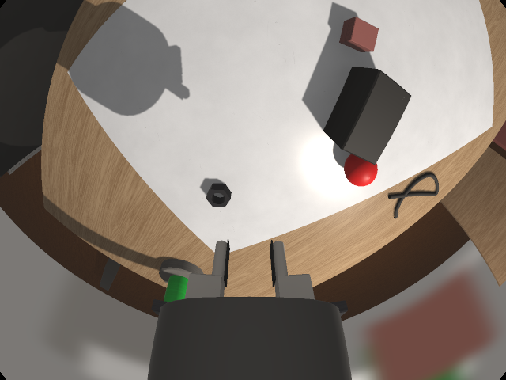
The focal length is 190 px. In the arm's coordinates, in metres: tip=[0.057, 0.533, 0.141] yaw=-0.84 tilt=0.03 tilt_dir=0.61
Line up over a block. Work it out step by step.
Block: pixel (367, 113)
Spot straight below the gripper: (250, 158)
Offset right in the image ~ 0.094 m
Offset up in the image ~ 0.070 m
Image right, in the arm's axes = (cos(yaw), sin(yaw)) = (cos(-0.84), sin(-0.84)) = (0.667, -0.745)
Image up, in the arm's axes = (-sin(yaw), cos(yaw)) = (0.745, 0.667)
Move = offset right * image right + offset up * image up = 0.094 * (0.667, -0.745) + 0.070 * (0.745, 0.667) = (0.115, -0.023) m
Goal = tip + move = (0.057, 0.533) + (0.115, -0.023) = (0.172, 0.510) m
Distance to move = sqrt(0.115**2 + (-0.023)**2) = 0.117 m
Lined up before the move (within 0.02 m)? 0.117 >= 0.02, so no
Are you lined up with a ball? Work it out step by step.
Ball: pixel (360, 171)
Spot straight below the gripper: (250, 158)
Offset right in the image ~ 0.113 m
Offset up in the image ~ 0.008 m, after correcting for the viewing angle (in raw pixels, the point is below the landing spot)
Image right, in the arm's axes = (cos(yaw), sin(yaw)) = (cos(-0.84), sin(-0.84)) = (0.667, -0.745)
Image up, in the arm's axes = (-sin(yaw), cos(yaw)) = (0.745, 0.667)
Move = offset right * image right + offset up * image up = 0.113 * (0.667, -0.745) + 0.008 * (0.745, 0.667) = (0.081, -0.079) m
Goal = tip + move = (0.057, 0.533) + (0.081, -0.079) = (0.138, 0.454) m
Distance to move = sqrt(0.081**2 + (-0.079)**2) = 0.113 m
Lined up (within 0.02 m)? 0.113 >= 0.02, so no
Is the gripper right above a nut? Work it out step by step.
Nut: pixel (217, 199)
Spot straight below the gripper: (250, 158)
Offset right in the image ~ -0.040 m
Offset up in the image ~ -0.052 m
Image right, in the arm's axes = (cos(yaw), sin(yaw)) = (cos(-0.84), sin(-0.84)) = (0.667, -0.745)
Image up, in the arm's axes = (-sin(yaw), cos(yaw)) = (0.745, 0.667)
Move = offset right * image right + offset up * image up = -0.040 * (0.667, -0.745) + (-0.052) * (0.745, 0.667) = (-0.065, -0.005) m
Goal = tip + move = (0.057, 0.533) + (-0.065, -0.005) = (-0.008, 0.528) m
Distance to move = sqrt((-0.065)**2 + (-0.005)**2) = 0.065 m
Lined up (within 0.02 m)? 0.065 >= 0.02, so no
